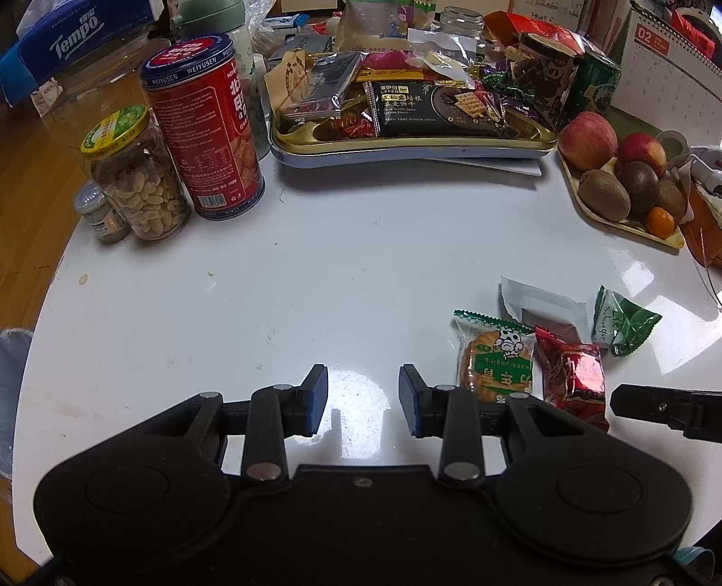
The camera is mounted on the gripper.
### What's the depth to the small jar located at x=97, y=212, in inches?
9.4

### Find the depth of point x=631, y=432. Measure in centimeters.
19.1

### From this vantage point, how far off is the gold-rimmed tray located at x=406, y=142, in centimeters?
26.9

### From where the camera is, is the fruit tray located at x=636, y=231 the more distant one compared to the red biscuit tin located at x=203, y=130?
Yes

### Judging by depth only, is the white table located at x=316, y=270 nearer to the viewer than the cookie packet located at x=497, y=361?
No

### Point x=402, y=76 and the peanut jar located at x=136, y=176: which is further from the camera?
point x=402, y=76

